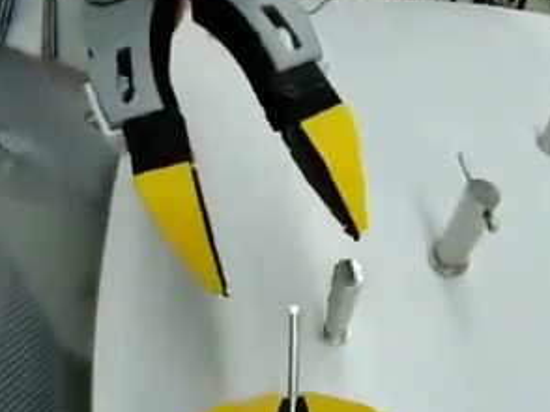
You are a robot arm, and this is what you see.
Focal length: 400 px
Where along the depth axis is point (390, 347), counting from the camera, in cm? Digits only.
19.7
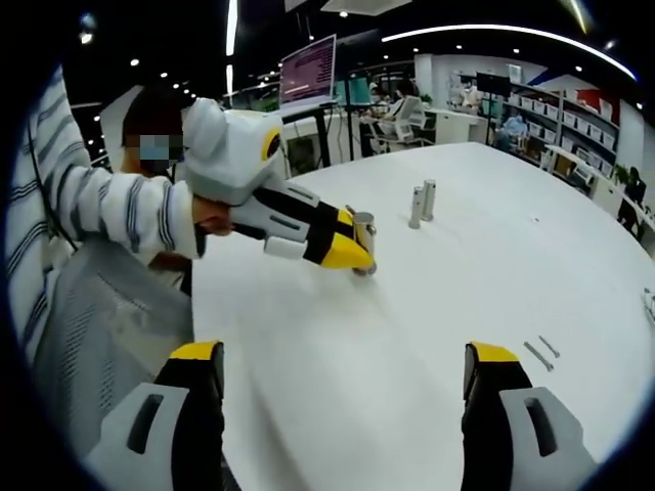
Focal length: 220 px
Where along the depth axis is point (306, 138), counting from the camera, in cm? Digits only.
204.7
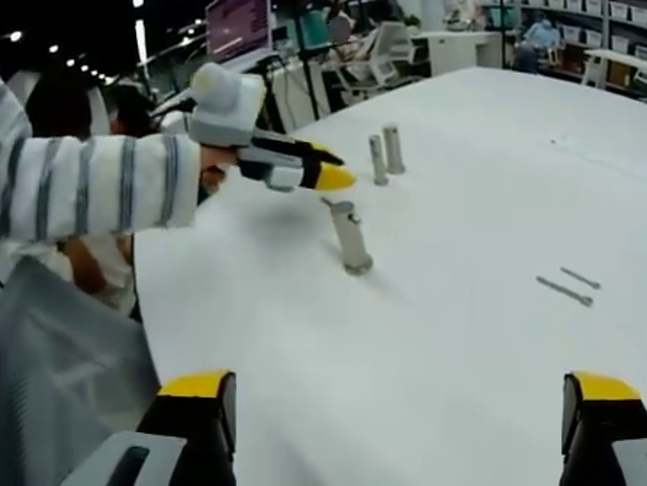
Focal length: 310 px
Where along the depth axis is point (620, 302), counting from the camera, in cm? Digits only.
15.4
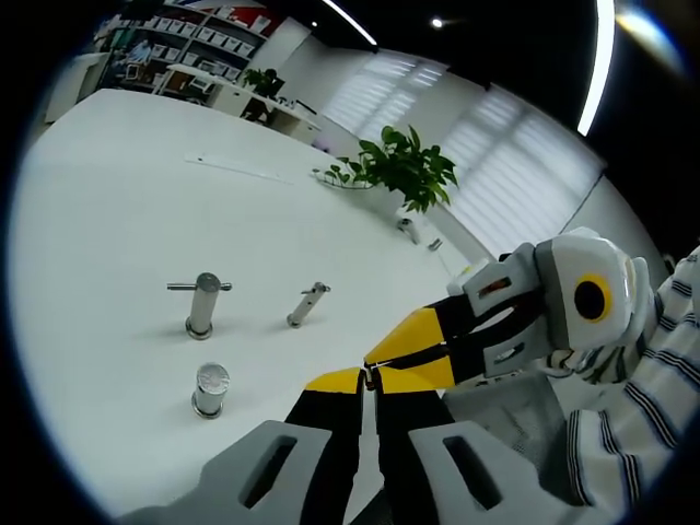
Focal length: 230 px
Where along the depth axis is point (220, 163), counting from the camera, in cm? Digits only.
38.8
